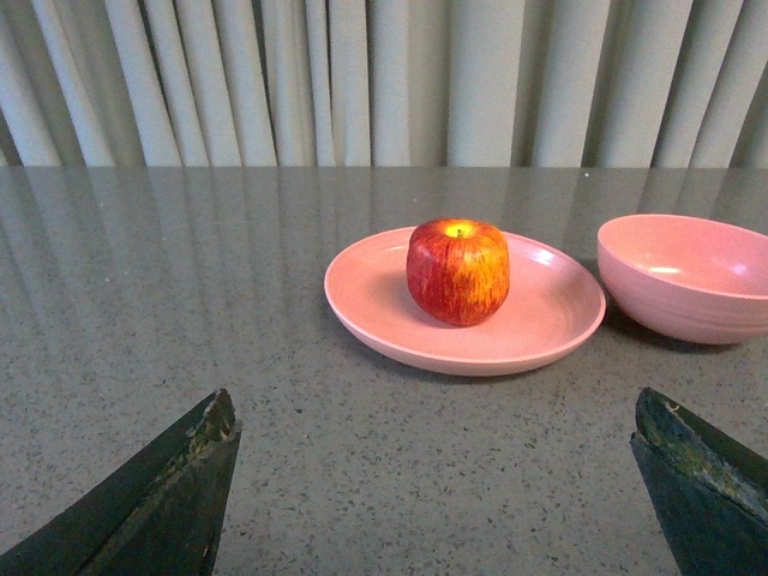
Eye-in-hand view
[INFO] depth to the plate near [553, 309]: 35.2 cm
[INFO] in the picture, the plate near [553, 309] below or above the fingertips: above
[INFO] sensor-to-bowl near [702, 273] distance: 37.3 cm
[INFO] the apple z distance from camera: 29.8 cm
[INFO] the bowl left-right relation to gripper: right
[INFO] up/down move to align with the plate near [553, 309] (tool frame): down 11.6 cm
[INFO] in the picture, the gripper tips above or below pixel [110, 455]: above
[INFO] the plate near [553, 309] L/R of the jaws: right
